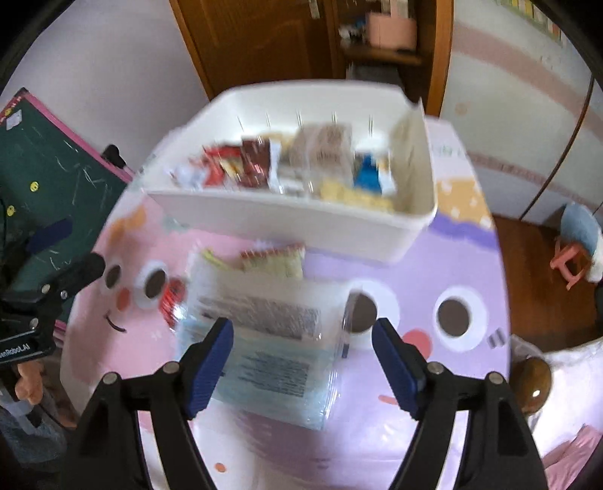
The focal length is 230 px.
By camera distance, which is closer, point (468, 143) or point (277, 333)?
point (277, 333)

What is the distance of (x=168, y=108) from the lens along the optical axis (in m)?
0.918

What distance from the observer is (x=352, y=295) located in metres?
0.213

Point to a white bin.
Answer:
(286, 222)

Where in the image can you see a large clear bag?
(264, 328)

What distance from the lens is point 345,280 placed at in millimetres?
221

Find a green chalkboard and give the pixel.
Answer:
(45, 189)

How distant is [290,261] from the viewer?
0.221 meters

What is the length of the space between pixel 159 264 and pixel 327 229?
8.97 inches

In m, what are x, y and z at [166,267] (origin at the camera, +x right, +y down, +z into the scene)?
(-0.177, 0.010, 0.262)

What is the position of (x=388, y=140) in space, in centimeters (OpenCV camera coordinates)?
(13.4, -18.5, 30.7)

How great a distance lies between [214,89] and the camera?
1.162 metres

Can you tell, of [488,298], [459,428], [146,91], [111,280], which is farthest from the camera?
[146,91]

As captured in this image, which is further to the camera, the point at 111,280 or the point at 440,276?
the point at 111,280

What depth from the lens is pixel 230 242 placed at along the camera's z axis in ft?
0.861

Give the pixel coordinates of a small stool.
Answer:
[577,245]

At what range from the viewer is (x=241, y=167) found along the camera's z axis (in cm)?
24.2

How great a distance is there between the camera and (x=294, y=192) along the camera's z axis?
25.4 centimetres

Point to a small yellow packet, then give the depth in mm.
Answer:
[275, 258], 225 mm

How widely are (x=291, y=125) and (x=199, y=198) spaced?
0.245 m

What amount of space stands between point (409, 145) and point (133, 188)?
20.12 inches
